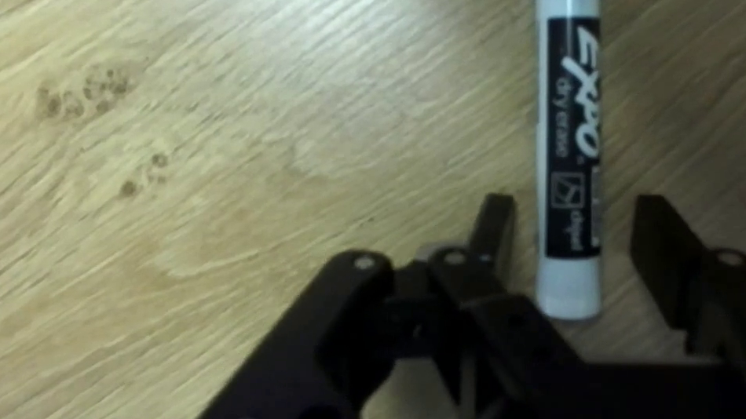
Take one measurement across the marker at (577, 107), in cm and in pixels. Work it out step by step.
Physical size ≈ 1.6 cm
Edge pixels: (539, 107), (600, 107)
Size in pixels = 600 - 539 = 61 px
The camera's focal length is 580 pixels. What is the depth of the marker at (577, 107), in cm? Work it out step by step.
Depth = focal length * physical size / size in pixels = 580 * 1.6 / 61 = 15.2 cm
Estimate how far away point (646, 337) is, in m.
0.176
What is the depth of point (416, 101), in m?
0.162
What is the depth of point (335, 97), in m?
0.160
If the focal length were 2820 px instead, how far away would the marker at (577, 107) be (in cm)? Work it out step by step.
Depth = focal length * physical size / size in pixels = 2820 * 1.6 / 61 = 74.0 cm
